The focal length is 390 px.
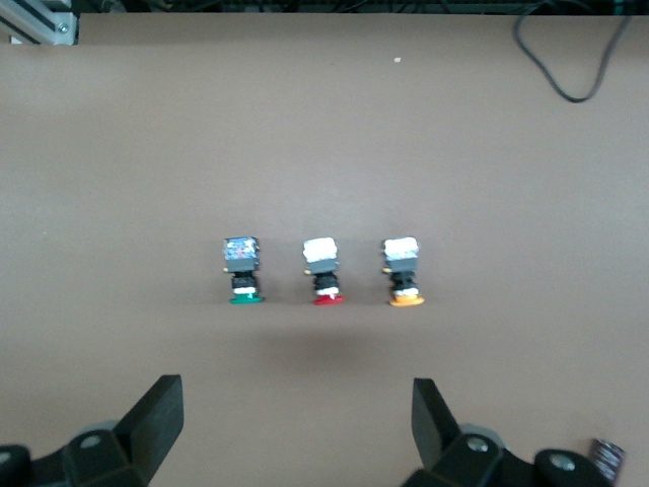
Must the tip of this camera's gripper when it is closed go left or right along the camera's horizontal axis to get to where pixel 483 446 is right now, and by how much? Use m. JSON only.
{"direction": "right", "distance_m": 0.052}

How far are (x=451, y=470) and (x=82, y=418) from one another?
544 mm

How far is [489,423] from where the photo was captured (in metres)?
0.486

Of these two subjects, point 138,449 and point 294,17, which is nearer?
point 138,449

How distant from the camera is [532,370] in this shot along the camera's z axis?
485mm

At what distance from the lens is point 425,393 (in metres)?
0.133

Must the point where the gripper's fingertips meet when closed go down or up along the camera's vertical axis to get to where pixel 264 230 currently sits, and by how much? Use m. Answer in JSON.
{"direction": "up", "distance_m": 0.077}

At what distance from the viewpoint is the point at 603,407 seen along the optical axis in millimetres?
485

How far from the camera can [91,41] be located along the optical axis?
48.4cm

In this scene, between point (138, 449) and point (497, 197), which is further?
point (497, 197)

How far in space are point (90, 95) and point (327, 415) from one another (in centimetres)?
49.5

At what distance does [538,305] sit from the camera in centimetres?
48.4

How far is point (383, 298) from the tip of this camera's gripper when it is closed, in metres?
0.331

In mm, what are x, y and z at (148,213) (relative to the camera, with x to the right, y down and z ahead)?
(-222, -39, 486)

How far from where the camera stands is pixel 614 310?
484mm

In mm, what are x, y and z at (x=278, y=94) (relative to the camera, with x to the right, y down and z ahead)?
(-60, -186, 484)

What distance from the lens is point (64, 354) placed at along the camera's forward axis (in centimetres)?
48.8

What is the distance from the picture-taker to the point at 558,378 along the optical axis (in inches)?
19.08

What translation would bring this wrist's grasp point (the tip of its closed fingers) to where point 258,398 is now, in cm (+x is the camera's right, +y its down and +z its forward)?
(-7.5, 13.1, 32.3)

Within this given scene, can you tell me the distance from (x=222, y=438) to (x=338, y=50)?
504 millimetres

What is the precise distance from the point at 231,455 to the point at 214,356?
12.6cm

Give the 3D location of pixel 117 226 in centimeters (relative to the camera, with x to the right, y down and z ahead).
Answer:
(-26.2, -2.3, 48.6)

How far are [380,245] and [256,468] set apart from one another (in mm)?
320

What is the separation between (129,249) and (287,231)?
19.9 centimetres
